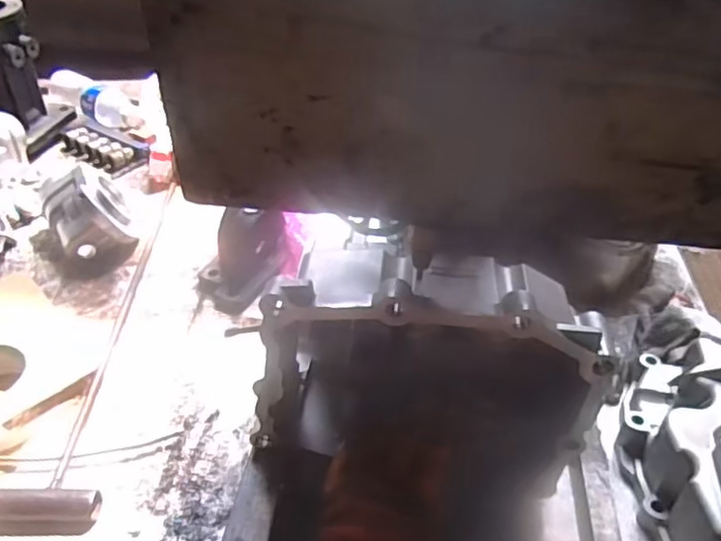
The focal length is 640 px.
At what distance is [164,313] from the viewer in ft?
2.36

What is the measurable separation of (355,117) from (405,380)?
0.33 metres

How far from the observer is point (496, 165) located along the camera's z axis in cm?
26.0

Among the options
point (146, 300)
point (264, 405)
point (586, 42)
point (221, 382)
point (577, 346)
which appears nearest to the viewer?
point (586, 42)

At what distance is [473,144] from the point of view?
10.11 inches

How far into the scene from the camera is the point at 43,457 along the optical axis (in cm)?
57.9

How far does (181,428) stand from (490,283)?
1.107ft

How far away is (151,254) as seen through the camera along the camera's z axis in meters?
0.81

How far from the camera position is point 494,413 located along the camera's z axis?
53.4 cm

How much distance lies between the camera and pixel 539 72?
0.23m

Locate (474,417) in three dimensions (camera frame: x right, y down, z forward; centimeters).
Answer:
(8.6, 11.1, 48.4)

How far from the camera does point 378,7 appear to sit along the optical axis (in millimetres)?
224

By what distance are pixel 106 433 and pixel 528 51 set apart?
51.7 centimetres

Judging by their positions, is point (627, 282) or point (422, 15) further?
point (627, 282)

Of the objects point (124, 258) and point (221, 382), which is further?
point (124, 258)

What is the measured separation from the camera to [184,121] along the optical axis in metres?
0.27

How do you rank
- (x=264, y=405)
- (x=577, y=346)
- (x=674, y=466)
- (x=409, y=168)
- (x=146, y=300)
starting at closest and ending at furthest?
(x=409, y=168)
(x=577, y=346)
(x=264, y=405)
(x=674, y=466)
(x=146, y=300)

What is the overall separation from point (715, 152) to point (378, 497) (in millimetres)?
300

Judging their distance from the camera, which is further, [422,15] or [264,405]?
[264,405]

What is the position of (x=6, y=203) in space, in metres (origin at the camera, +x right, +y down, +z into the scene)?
(-0.476, -0.090, 0.865)

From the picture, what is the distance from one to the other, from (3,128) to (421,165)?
2.822 ft

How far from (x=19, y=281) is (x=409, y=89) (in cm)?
68.6

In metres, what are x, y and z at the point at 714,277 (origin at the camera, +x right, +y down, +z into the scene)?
(0.482, 0.010, 0.875)
